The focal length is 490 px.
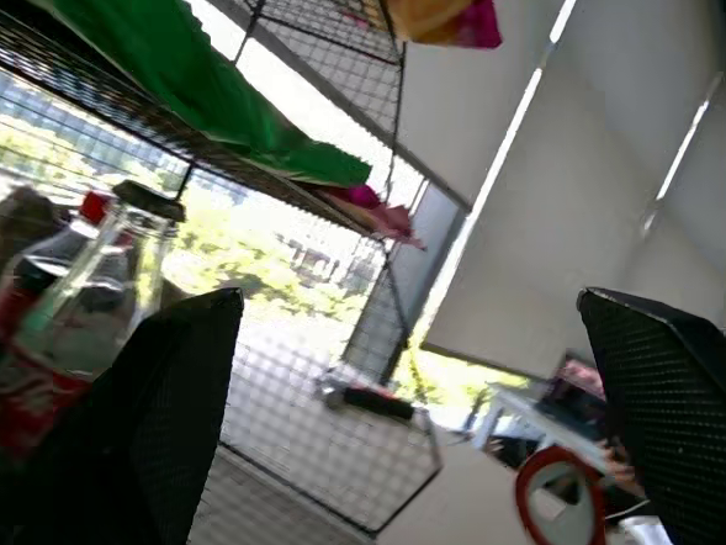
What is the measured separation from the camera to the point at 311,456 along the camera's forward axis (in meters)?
0.450

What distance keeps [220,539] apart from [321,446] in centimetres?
19.9

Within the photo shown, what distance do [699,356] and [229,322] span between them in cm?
7.6

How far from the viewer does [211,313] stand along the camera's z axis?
82 mm

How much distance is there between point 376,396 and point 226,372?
0.597 m

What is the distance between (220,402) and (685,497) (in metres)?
0.074

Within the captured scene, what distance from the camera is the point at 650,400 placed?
0.076m

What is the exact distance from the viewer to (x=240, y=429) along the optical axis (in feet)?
1.446

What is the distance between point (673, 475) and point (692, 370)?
1.6cm

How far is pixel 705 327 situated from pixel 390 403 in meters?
0.629

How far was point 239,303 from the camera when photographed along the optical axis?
9.6 cm

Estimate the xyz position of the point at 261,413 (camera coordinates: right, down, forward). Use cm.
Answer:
(-10.2, 14.2, 49.6)

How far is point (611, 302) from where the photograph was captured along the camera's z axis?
88mm

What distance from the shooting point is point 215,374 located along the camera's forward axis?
3.35 inches

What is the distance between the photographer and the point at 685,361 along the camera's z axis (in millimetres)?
69

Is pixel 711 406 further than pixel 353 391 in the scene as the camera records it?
No

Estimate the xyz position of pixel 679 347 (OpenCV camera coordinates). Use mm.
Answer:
(46, 11, 71)

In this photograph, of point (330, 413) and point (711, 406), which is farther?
point (330, 413)

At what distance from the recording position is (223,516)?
31.0cm

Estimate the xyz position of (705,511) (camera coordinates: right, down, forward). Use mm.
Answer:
(45, 32, 64)

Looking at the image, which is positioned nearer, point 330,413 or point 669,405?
point 669,405
